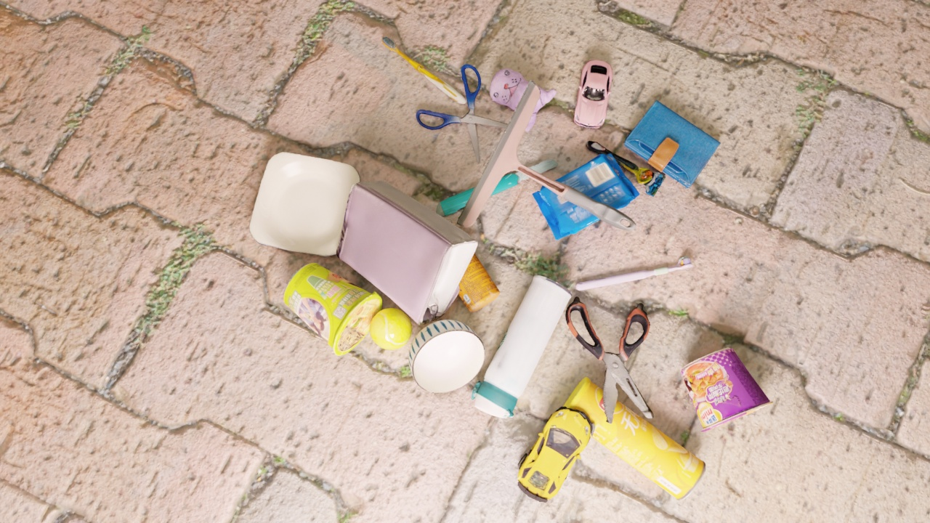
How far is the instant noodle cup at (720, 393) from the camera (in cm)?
99.4
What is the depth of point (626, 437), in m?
0.957
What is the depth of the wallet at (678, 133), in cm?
111.0
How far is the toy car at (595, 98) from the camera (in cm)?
113.1
